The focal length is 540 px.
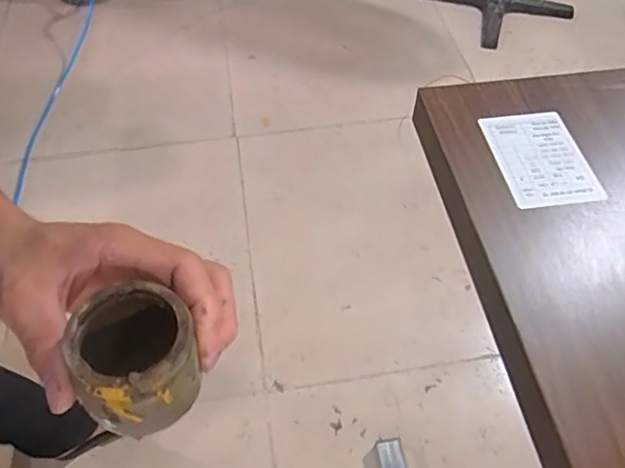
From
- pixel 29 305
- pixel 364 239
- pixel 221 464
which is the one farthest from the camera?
pixel 364 239

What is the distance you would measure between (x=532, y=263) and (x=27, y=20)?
2.231m

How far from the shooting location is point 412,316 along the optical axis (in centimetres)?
131.8

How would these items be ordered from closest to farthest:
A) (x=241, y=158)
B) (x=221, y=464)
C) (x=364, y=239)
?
(x=221, y=464) → (x=364, y=239) → (x=241, y=158)

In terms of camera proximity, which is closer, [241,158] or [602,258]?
[602,258]

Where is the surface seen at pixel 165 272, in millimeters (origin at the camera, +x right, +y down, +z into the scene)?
(-73, 19, 267)

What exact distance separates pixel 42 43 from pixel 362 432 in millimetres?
1860

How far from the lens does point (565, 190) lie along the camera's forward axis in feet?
1.445

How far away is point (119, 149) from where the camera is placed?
1.707 metres

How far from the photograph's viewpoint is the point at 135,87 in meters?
1.926

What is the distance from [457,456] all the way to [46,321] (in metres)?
1.046

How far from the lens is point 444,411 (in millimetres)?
1172

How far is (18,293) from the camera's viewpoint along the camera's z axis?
0.262 meters

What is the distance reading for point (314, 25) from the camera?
78.56 inches

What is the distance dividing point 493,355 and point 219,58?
1.332 meters

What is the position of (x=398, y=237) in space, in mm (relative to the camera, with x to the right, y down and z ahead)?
(229, 8, 1436)

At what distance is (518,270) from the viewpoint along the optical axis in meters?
0.393

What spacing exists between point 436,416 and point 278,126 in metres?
1.010

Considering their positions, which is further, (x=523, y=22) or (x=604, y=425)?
(x=523, y=22)

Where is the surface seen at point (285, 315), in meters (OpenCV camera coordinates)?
(-0.067, 0.199, 1.314)

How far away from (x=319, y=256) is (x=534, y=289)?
1060 mm

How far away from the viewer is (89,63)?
79.89 inches

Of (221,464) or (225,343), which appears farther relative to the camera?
(221,464)
